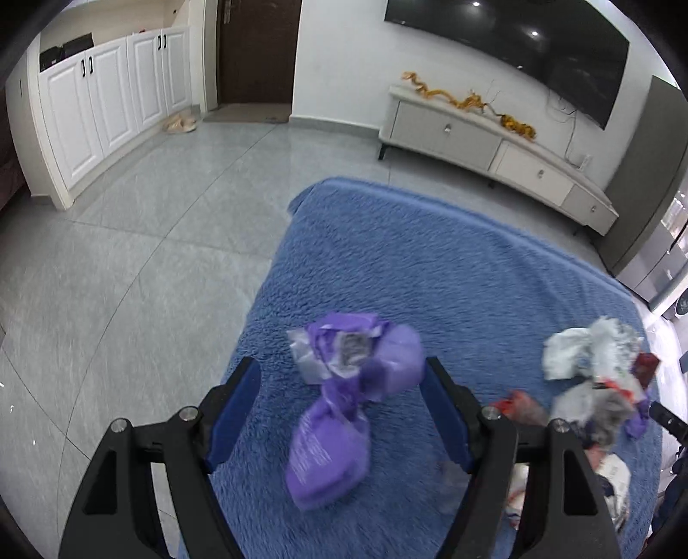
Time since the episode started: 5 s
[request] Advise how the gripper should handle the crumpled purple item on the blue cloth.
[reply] Close the jaws gently around its narrow middle and lift it straight up so the thin material doesn't tear.
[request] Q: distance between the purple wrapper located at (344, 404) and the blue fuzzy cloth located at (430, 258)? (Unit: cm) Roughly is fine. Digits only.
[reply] 14
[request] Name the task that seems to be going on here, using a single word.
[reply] Cleaning
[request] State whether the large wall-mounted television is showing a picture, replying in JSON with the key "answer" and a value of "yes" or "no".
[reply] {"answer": "no"}
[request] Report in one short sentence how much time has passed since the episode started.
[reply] 5 seconds have passed since the episode started.
